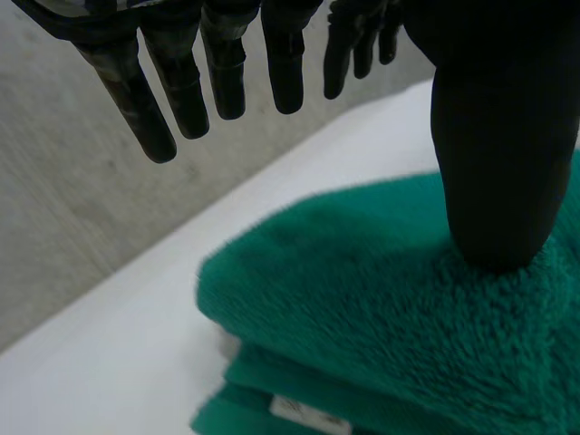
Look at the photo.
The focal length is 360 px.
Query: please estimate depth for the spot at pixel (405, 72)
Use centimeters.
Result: 102.0 centimeters
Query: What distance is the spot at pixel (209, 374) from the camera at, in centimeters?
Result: 23.0 centimeters
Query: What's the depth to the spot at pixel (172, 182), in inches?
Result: 24.9 inches
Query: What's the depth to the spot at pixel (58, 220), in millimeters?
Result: 534 millimeters
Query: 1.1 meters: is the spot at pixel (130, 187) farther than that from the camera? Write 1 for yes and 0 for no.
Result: 0
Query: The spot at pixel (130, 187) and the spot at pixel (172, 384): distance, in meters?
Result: 0.434 meters
